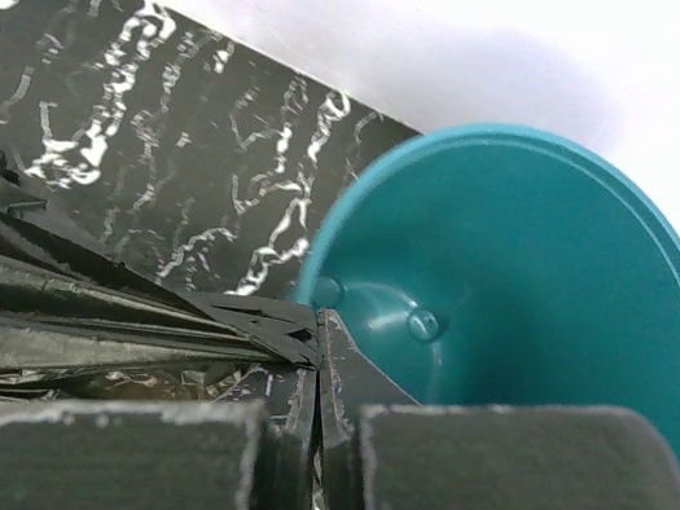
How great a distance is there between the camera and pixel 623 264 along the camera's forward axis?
334mm

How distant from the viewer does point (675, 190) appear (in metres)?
0.528

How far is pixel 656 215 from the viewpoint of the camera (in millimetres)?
307

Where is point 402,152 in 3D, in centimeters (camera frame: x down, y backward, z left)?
(-5.2, -25.8, -3.1)

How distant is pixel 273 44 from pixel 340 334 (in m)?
0.490

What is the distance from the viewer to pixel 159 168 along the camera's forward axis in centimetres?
49.7

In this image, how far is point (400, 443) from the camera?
1.30 inches

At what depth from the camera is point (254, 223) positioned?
0.512 meters

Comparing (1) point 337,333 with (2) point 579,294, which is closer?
(1) point 337,333

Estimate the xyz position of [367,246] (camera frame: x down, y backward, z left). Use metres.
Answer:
(-0.008, -0.465, -0.024)

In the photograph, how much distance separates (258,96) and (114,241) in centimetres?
21.4

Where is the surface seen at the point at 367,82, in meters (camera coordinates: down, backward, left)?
(-0.185, -0.543, -0.029)

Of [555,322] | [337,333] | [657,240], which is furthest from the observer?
[555,322]

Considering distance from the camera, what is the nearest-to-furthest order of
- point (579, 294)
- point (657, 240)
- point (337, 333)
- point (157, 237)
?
point (337, 333) → point (657, 240) → point (579, 294) → point (157, 237)

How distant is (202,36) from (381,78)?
0.198 m

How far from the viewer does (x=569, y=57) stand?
0.422 metres

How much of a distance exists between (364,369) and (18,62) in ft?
1.773

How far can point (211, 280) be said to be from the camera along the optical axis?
19.21 inches

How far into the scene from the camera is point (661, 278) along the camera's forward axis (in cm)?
31.5

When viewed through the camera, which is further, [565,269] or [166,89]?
[166,89]

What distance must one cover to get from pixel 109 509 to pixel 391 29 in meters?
0.488

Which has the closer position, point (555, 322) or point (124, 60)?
point (555, 322)

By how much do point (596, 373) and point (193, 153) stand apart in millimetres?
406
